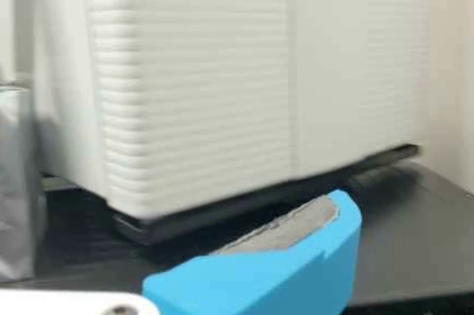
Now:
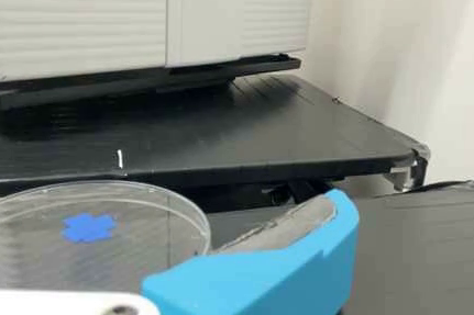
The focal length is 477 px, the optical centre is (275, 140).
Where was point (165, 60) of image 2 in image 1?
[291, 173]
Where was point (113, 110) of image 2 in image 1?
[244, 224]
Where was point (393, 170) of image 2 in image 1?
out of view
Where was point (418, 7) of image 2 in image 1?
out of view
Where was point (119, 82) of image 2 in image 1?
[251, 200]
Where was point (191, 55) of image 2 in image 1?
[316, 164]
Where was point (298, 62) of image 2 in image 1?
[418, 150]
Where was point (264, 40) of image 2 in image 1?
[383, 136]
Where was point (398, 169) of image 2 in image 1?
out of view
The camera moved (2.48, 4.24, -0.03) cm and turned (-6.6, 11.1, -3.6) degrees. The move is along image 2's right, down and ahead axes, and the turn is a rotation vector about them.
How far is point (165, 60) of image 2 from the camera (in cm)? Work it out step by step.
Same point in image 1: (291, 173)
Lens distortion: small
Corrected for the turn = (291, 173) rotated by (6.6, -11.1, 3.6) degrees = (198, 116)
Shift in y = 116 − 60 = 56 px
Pixels from centre = 116 − 140 = -24 px
Depth = (focal length × move down − pixels from centre × move ahead) / shift = (477 × 4.24 − (-24) × (-0.03)) / 56 = (2022.48 − 0.72) / 56 = 2021.76 / 56 = 36.1 cm
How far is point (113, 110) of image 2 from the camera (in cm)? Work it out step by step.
Same point in image 1: (244, 224)
Lens distortion: small
Corrected for the turn = (244, 224) rotated by (6.6, -11.1, 3.6) degrees = (146, 165)
Shift in y = 165 − 110 = 55 px
Pixels from centre = 165 − 140 = 25 px
Depth = (focal length × move down − pixels from centre × move ahead) / shift = (477 × 4.24 − 25 × (-0.03)) / 55 = (2022.48 − (-0.75)) / 55 = 2023.23 / 55 = 36.8 cm
